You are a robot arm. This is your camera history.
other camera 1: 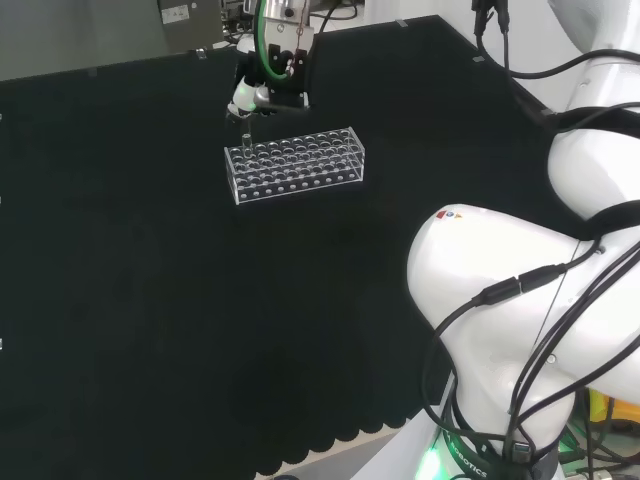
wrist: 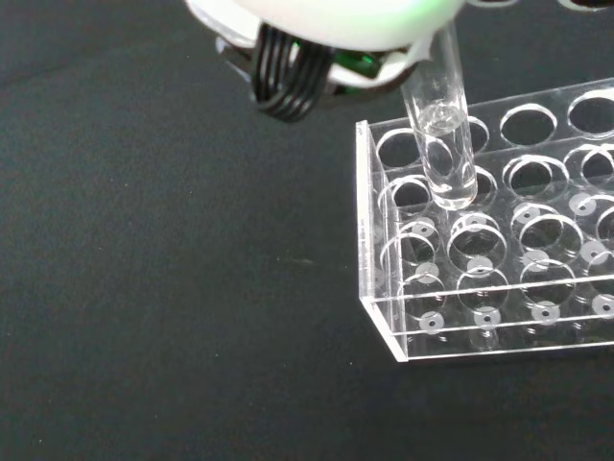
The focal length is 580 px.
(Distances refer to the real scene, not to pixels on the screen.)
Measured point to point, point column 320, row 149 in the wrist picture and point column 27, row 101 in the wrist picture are 9.7 inches apart.
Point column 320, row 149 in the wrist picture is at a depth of 13.2 inches.
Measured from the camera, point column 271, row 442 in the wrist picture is 10.4 inches away.
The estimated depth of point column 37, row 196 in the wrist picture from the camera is 15.3 inches.
